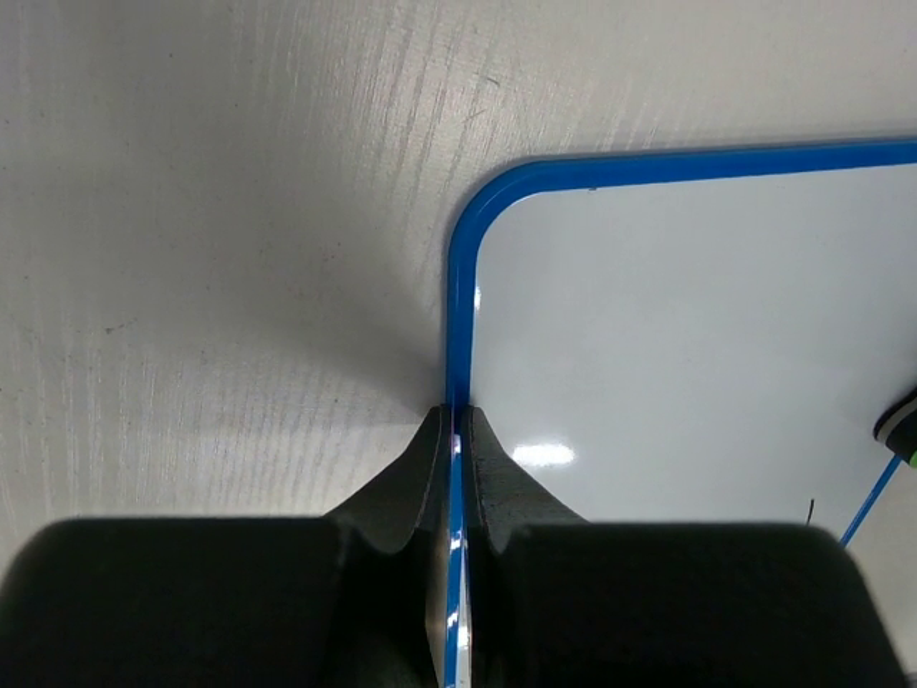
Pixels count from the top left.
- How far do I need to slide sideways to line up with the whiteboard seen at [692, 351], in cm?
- About 6.8 cm to the right.
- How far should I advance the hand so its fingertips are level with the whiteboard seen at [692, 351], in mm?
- Roughly 21 mm.
